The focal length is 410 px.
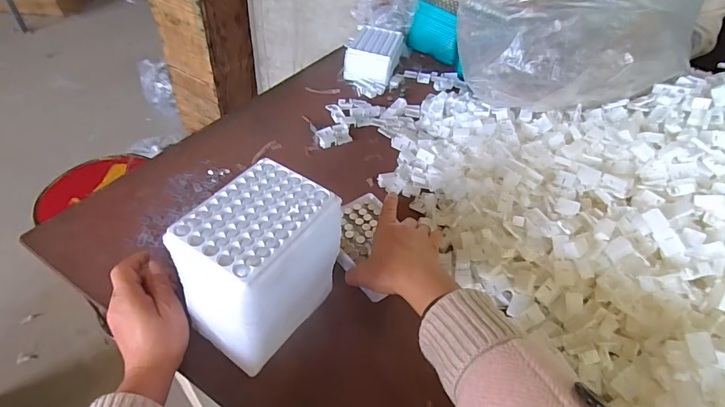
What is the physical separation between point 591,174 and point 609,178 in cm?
2.1

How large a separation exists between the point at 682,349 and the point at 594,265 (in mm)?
103

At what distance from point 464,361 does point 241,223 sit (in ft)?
0.693

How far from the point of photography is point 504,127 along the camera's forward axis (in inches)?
23.53

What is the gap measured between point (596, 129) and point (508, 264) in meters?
0.217

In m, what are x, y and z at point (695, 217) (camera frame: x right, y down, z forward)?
(0.378, 0.016, 0.469)

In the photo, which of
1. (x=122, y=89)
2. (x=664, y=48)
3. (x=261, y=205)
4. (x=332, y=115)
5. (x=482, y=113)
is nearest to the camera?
(x=261, y=205)

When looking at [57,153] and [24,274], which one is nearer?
[24,274]

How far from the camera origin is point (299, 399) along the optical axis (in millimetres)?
422

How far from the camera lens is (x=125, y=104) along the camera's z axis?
1866 mm

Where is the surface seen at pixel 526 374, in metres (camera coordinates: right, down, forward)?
(0.113, 0.118, 0.284)

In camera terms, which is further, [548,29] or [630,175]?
[548,29]

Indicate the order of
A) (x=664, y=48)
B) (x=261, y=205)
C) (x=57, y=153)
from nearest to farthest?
1. (x=261, y=205)
2. (x=664, y=48)
3. (x=57, y=153)

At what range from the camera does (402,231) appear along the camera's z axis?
46.4 cm

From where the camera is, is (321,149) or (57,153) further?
(57,153)

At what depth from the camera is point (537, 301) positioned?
47.7 cm

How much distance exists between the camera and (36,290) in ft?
4.133

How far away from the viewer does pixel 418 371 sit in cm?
42.6

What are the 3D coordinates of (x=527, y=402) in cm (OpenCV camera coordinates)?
(10.8, 13.0, 26.9)

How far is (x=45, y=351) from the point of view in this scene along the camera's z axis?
1148 mm

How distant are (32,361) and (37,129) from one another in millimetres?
993

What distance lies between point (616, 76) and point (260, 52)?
1108 millimetres

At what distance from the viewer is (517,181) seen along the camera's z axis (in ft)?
1.739
